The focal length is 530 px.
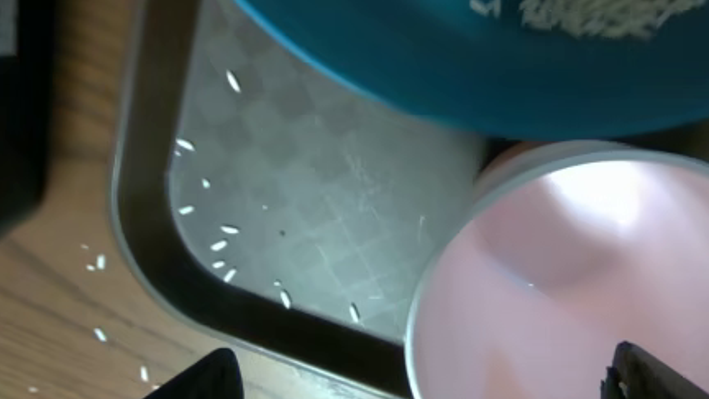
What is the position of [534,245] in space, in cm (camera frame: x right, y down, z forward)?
(6.0, 1.5, 17.3)

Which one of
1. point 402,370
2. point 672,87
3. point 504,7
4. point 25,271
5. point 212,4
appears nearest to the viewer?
point 672,87

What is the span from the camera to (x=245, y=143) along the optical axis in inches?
7.60

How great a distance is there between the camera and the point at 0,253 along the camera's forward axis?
233mm

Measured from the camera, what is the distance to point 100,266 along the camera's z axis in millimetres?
223

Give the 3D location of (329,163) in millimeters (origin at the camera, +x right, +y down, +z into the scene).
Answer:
(-8, -13, 188)

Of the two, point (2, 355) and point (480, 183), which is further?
point (2, 355)

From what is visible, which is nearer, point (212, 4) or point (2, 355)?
point (212, 4)

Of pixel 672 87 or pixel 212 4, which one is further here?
pixel 212 4

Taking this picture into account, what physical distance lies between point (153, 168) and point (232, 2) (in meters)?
0.066

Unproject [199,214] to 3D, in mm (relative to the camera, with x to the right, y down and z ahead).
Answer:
(-56, 5, 205)

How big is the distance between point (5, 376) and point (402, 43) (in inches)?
9.07

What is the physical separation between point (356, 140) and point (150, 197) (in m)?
0.081

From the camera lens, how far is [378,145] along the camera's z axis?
0.182 m

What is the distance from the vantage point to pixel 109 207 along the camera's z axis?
0.196 metres

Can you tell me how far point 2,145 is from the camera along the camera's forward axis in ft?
0.618

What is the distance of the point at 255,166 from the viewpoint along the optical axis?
7.65 inches

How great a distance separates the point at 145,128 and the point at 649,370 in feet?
0.576

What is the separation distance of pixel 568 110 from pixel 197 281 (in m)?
0.149

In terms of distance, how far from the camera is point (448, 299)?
0.403ft

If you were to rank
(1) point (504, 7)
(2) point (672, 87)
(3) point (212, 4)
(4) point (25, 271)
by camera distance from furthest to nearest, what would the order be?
(4) point (25, 271)
(3) point (212, 4)
(1) point (504, 7)
(2) point (672, 87)

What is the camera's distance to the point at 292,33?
0.129m

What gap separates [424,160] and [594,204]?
2.27 inches
